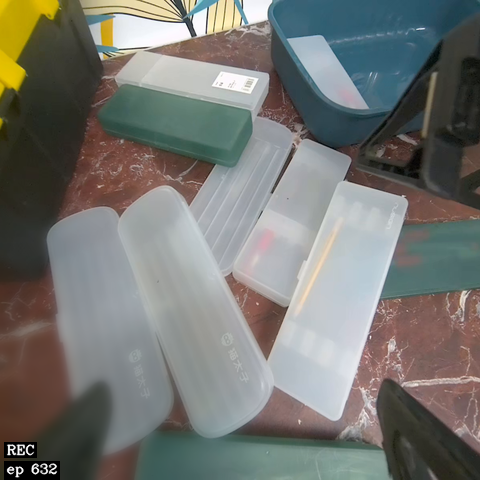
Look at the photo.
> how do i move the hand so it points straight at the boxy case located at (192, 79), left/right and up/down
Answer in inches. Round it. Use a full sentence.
The offset is 3 in to the left and 4 in up.
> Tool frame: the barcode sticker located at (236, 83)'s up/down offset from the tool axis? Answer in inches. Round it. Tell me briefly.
It's 4 in up.
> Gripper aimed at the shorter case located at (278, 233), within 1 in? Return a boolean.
false
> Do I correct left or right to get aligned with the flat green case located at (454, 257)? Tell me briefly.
My answer: right.
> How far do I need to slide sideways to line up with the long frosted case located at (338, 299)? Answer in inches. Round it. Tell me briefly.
That's 3 in to the right.
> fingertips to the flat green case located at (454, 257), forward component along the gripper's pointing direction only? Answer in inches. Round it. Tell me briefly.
Around 7 in forward.
